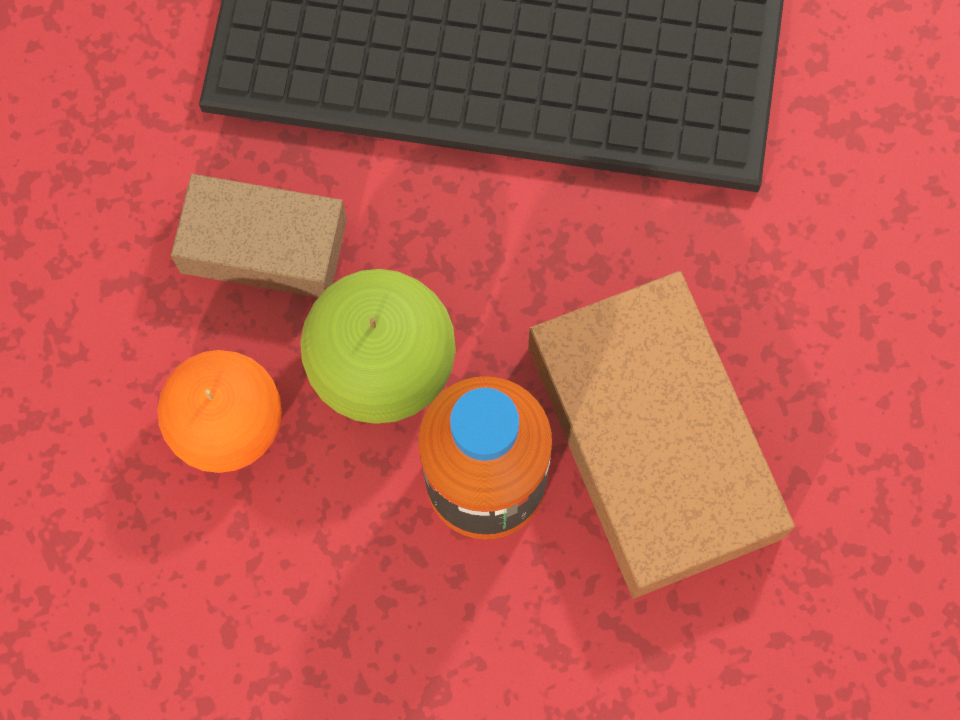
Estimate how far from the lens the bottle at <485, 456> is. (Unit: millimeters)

748 mm.

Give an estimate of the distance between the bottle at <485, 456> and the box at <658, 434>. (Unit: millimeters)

123 mm.

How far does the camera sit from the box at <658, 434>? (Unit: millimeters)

838 mm.

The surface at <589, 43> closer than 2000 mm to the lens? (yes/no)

Yes.

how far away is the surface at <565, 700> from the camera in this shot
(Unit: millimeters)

842 mm.

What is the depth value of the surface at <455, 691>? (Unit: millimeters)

844 mm.

